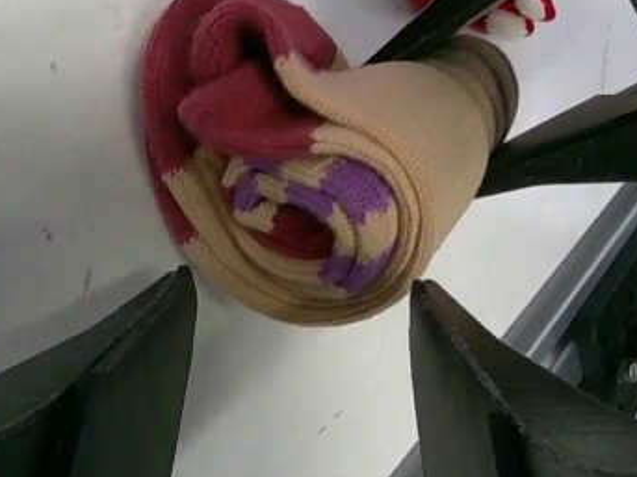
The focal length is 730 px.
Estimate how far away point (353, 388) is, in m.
0.224
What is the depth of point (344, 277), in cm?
15.6
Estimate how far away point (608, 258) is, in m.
0.372
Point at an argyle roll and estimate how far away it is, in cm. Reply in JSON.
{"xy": [314, 179], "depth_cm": 14.8}
